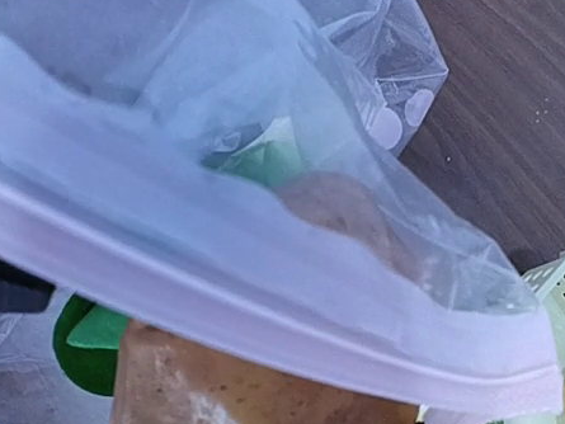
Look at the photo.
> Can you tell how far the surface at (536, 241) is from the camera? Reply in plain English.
About 0.273 meters.
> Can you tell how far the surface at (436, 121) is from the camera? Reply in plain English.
About 0.300 meters.
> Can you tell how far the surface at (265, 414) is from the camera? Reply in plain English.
About 0.061 meters.
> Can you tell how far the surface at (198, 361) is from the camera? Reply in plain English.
About 0.064 meters.
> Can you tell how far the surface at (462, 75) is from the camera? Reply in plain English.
About 0.308 meters.
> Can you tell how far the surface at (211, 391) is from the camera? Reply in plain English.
About 0.062 meters.
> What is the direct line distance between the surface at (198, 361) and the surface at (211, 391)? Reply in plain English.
~0.005 meters
